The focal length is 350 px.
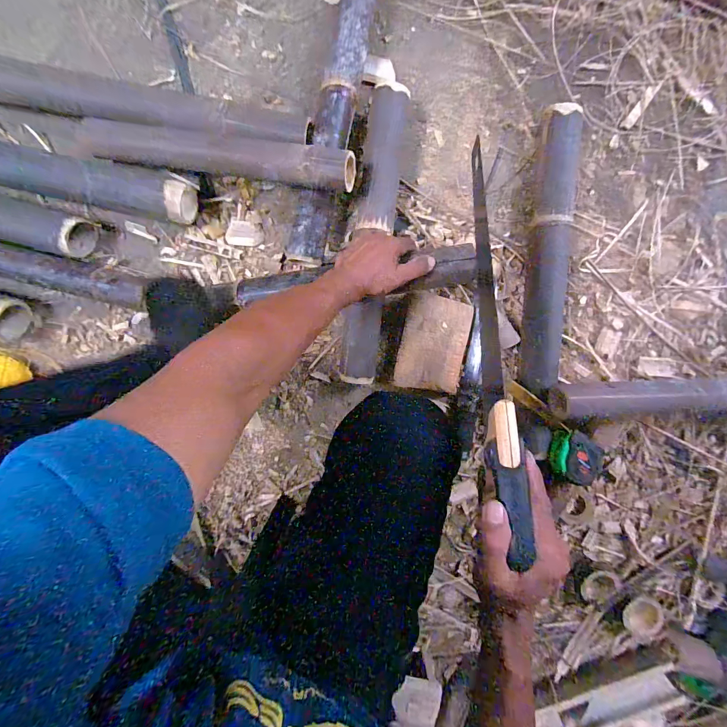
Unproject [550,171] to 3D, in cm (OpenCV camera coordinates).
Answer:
(32.1, -32.9, 57.1)

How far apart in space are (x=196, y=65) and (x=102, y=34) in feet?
0.499

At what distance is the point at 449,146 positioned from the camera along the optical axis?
24.11 inches

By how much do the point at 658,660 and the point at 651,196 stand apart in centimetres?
88.0

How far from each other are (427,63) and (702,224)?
592mm

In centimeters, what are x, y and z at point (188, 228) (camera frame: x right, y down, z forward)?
(-30.3, -24.0, 63.0)

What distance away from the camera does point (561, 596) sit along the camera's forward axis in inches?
27.36

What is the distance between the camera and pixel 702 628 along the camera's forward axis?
0.672 metres

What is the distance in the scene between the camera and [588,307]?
0.647 metres

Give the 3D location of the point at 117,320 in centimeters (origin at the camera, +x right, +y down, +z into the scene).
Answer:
(-43.4, -8.1, 65.4)

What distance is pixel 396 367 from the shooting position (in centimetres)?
61.6

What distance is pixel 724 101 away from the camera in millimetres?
591

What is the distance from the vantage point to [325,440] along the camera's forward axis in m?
0.665

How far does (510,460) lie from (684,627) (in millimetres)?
731

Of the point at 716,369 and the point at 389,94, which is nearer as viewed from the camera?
the point at 389,94

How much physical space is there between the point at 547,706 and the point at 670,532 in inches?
15.82

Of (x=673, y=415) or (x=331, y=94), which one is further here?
(x=673, y=415)

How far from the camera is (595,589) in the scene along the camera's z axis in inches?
26.45

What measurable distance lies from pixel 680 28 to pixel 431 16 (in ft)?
1.461

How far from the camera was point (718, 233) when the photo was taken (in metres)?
0.625
